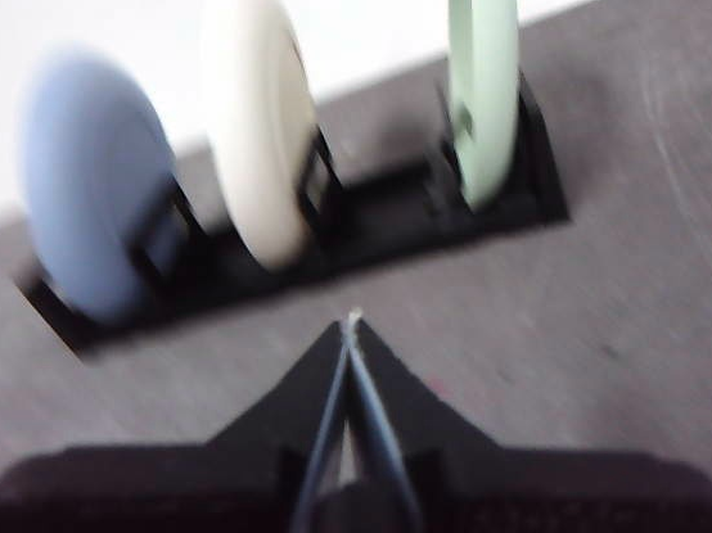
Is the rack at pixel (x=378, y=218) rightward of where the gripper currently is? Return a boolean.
True
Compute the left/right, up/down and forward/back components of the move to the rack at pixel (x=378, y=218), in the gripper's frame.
Right 0.023 m, down 0.095 m, forward 0.324 m
